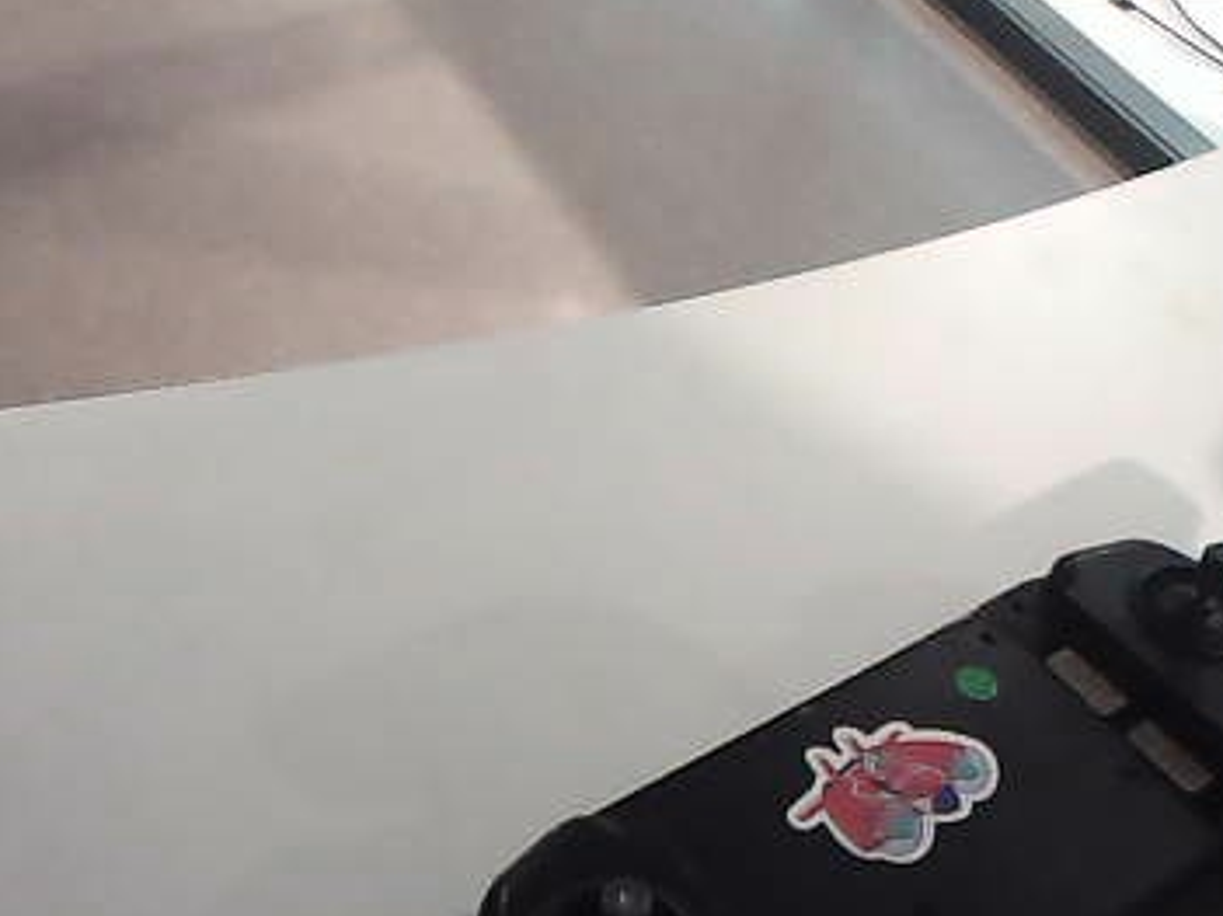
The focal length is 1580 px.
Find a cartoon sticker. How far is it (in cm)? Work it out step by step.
Pixel: (893, 781)
Edges: (813, 776), (970, 808)
Span in pixels = sqrt((970 - 813)^2 + (808 - 776)^2) = 160 px
Physical span ≈ 3.5 cm
Distance = focal length * physical span / span in pixels = 1580 * 3.5 / 160 = 34.6 cm
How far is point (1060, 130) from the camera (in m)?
1.981
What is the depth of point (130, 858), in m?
0.325
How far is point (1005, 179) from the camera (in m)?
1.879
